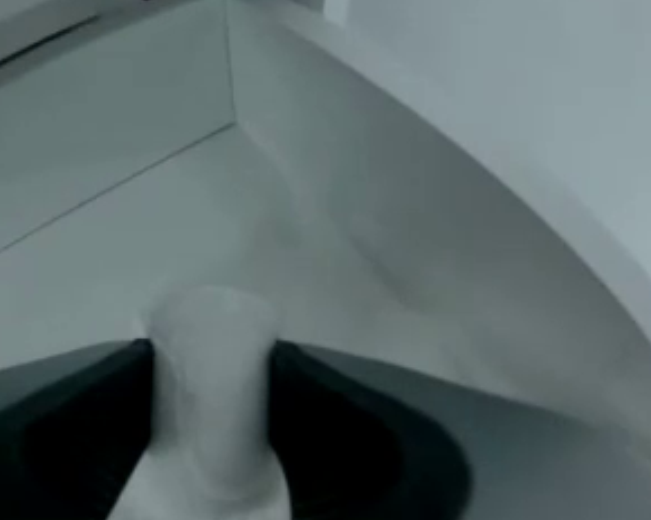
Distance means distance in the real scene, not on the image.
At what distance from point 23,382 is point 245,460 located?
2.71 inches

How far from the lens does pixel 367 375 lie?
87 millimetres

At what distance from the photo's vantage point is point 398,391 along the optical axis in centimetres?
7.9

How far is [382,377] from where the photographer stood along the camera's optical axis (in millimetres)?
86

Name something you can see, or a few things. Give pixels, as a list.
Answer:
- drawer floor (48, 265)

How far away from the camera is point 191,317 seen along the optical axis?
0.326 feet

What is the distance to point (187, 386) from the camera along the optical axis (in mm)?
97

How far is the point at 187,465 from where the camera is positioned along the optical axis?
0.316 ft

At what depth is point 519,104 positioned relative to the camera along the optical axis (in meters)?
0.244

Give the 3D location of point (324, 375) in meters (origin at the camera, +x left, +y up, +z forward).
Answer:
(0.000, -0.028, 0.086)

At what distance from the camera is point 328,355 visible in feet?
0.327

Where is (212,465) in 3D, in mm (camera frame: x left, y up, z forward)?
(30, -64, 97)
